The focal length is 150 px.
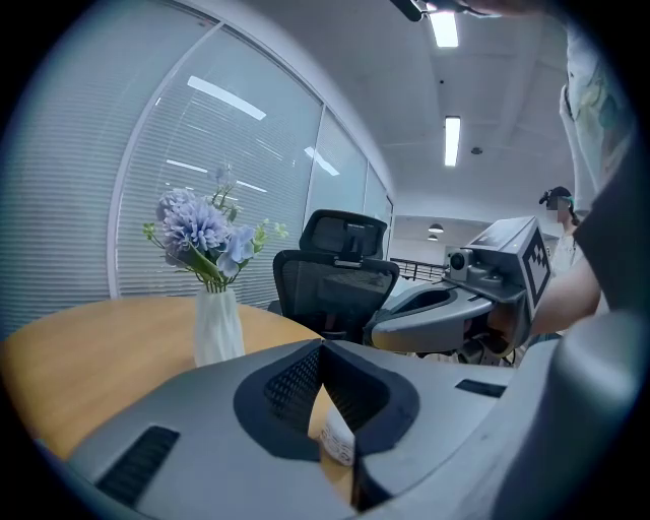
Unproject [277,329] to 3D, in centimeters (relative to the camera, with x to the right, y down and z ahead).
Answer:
(-16.0, 23.5, 47.8)

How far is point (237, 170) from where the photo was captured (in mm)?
686

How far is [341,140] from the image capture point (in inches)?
55.14

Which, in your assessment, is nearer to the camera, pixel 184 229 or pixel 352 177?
pixel 184 229

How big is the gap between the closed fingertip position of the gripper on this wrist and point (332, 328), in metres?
0.624

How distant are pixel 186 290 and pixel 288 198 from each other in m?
0.827

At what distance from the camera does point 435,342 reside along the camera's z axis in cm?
9.3

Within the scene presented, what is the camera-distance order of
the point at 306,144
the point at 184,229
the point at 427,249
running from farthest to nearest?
the point at 427,249 > the point at 306,144 > the point at 184,229

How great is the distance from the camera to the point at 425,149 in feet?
7.031

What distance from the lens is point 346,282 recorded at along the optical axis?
58.7 cm

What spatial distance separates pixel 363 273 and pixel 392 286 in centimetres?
17.7

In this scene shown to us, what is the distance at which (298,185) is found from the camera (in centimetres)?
104.8

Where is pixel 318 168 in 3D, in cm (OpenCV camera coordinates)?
(-5.9, -78.0, 118.4)

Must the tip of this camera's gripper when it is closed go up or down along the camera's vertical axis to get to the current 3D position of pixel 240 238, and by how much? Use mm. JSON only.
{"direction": "up", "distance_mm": 77}

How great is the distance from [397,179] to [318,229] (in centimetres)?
383.4

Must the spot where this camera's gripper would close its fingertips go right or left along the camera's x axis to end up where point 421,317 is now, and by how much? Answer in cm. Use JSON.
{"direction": "right", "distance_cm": 6.6}

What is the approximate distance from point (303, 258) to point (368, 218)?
26.5cm

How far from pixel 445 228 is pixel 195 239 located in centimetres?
457.8

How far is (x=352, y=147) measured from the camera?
1614 millimetres

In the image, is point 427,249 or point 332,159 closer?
point 332,159

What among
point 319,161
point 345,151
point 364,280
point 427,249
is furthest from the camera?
point 427,249

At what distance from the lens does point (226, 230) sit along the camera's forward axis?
0.135 meters

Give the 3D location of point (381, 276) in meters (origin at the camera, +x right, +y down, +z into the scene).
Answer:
(0.228, 0.069, 0.599)

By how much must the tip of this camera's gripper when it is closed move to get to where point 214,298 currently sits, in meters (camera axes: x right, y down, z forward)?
(-0.140, -0.008, 0.048)

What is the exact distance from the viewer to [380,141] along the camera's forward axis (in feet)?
7.520

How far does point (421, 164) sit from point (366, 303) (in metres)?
3.442

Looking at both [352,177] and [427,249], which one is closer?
[352,177]
